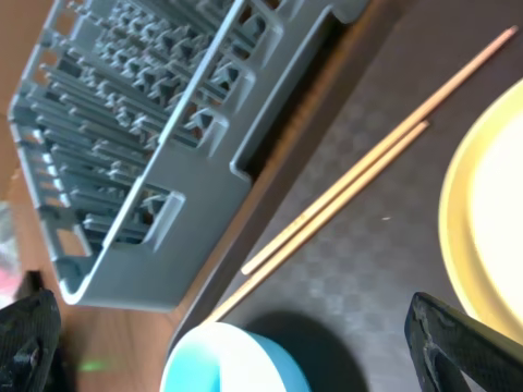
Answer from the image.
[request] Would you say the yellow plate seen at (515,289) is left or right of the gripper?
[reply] Right
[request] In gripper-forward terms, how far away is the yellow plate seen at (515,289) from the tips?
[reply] 7.1cm
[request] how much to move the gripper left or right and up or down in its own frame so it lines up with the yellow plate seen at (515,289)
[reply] Right: 14.6cm, down: 4.6cm
